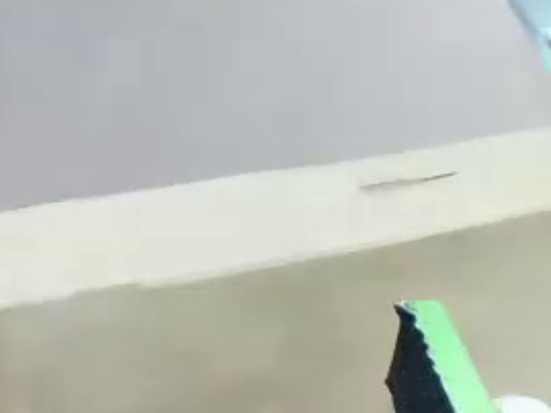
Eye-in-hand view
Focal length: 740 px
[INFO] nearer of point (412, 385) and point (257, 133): point (412, 385)
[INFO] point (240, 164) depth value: 0.431 meters
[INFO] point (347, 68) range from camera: 0.481 meters
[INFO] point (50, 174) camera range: 0.435 meters
